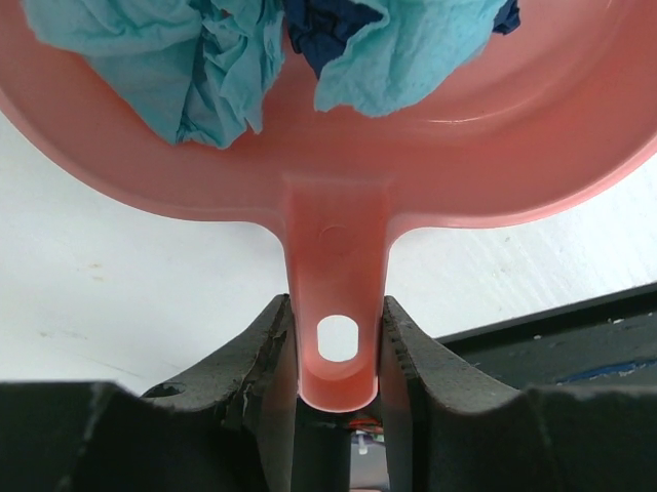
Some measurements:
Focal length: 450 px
1. Find the depth of the pink dustpan at <559, 113>. Answer in mm. Use a full sentence.
The distance between the lens and the pink dustpan at <559, 113> is 110 millimetres.
2. Which one is less deep in the scene, point <99, 358> or point <146, 100>? Use a full sentence.
For point <99, 358> versus point <146, 100>, closer to the camera is point <146, 100>.
3. Can you tell if point <425, 151> is more than 50 millimetres away from the camera? True or false?
true
